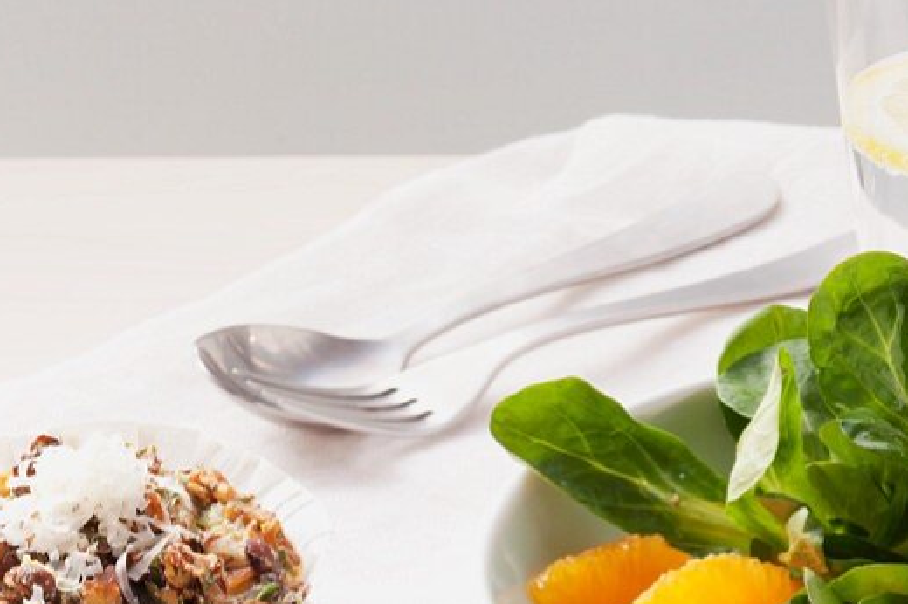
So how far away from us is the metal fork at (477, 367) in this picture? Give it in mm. 857 millimetres or so.
